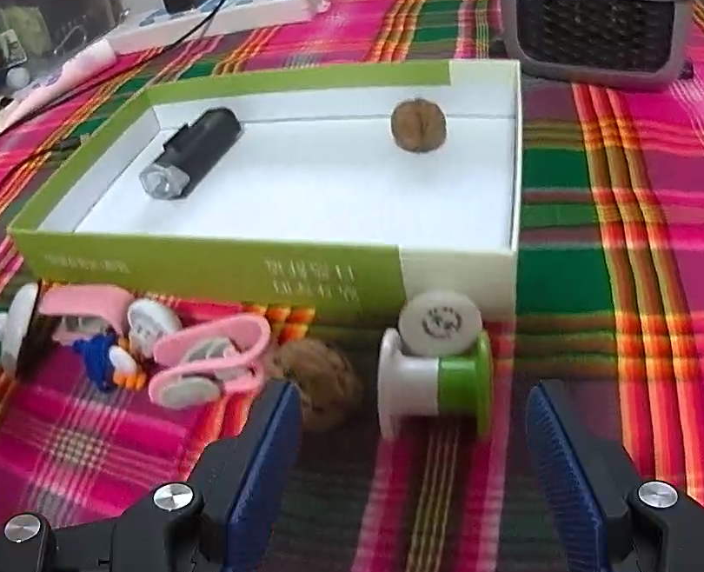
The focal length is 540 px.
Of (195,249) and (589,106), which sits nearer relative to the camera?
(195,249)

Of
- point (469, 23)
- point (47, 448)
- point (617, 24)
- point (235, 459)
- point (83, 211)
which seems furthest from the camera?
point (469, 23)

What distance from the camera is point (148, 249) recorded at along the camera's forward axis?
204 millimetres

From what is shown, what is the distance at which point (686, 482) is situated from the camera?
0.420ft

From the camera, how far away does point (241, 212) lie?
25.7 centimetres

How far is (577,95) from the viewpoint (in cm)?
28.1

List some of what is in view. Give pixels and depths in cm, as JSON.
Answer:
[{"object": "shallow green-and-white cardboard box", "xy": [274, 270], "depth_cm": 19.3}]

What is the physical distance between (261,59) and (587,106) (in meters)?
0.253

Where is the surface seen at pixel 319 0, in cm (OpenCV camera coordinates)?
(-3.8, -27.7, 47.0)

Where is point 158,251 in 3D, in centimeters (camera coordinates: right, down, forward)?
(-7.7, -1.3, 20.3)

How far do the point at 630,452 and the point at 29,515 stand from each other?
15.3 centimetres

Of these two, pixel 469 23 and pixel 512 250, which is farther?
pixel 469 23

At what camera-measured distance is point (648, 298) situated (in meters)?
0.176

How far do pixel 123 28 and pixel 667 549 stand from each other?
2.063 ft

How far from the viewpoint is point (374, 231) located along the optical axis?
229 mm

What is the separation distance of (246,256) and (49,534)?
132 millimetres

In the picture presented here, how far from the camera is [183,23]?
1.565 ft

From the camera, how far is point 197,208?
266mm
